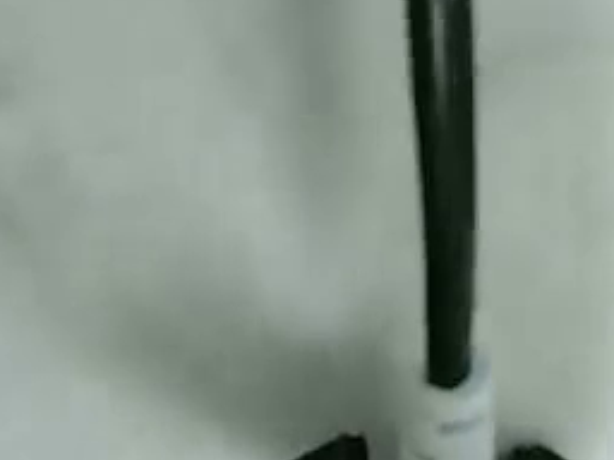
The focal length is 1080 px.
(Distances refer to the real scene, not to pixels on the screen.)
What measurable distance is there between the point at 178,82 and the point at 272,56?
0.033 ft

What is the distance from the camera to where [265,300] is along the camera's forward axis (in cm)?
12.3

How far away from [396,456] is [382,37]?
0.164 feet

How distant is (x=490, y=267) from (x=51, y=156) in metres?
0.048

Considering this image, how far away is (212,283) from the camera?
123 millimetres

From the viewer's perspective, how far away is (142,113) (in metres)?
0.116

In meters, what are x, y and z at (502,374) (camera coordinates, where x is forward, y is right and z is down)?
(0.123, 0.023, 0.017)

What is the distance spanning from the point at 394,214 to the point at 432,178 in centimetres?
1.3

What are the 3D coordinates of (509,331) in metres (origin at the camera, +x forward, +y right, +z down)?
(0.121, 0.023, 0.011)

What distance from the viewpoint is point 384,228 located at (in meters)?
0.118

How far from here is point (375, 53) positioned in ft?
0.362

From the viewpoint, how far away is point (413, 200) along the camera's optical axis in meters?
0.116

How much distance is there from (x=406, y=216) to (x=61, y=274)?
3.9 cm

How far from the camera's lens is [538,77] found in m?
0.109

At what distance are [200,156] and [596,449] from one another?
0.057 metres

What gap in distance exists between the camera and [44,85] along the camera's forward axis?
0.117 meters

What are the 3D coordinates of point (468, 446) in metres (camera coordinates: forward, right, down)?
(0.115, 0.017, 0.024)

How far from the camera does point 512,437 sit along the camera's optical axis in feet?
0.414
